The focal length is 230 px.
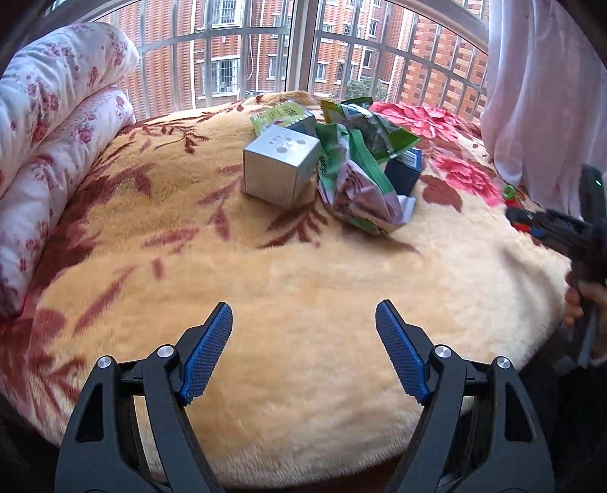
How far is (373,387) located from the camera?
0.123 metres

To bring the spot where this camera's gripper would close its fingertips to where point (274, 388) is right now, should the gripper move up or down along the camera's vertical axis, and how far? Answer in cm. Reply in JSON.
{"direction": "down", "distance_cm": 4.8}

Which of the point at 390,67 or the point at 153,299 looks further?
the point at 390,67

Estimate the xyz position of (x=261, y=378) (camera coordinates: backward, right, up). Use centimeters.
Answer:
(-12.0, -2.6, -7.8)

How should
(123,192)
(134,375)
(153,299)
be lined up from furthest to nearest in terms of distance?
(123,192) → (153,299) → (134,375)

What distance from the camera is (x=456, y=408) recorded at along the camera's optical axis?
44 millimetres

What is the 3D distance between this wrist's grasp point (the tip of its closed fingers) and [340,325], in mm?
37

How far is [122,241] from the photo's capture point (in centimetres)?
19.5

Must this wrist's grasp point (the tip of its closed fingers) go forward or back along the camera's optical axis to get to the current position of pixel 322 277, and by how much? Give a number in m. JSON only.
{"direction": "forward", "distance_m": 0.049}

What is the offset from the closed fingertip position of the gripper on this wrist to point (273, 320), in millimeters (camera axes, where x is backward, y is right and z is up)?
(-18, -21, -14)

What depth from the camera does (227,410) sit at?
0.339 feet

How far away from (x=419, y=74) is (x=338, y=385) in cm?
97.5

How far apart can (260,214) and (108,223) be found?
0.197m

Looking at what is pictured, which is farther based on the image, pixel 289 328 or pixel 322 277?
pixel 322 277

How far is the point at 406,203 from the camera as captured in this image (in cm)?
21.4

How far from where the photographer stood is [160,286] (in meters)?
0.151

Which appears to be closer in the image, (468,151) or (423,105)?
(468,151)

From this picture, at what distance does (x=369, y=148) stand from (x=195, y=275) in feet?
0.816

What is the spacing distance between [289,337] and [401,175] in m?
0.255

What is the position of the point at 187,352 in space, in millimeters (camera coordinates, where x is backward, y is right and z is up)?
(-72, -44, -39)

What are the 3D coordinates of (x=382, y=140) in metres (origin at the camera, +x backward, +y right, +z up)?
(-0.262, 0.097, 0.134)

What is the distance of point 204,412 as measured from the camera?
0.326 ft

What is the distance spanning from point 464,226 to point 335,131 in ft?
0.761

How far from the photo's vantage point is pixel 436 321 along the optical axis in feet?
0.505

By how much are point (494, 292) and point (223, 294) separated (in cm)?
25.1

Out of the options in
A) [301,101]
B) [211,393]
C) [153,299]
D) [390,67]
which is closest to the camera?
[211,393]

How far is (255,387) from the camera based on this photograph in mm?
116
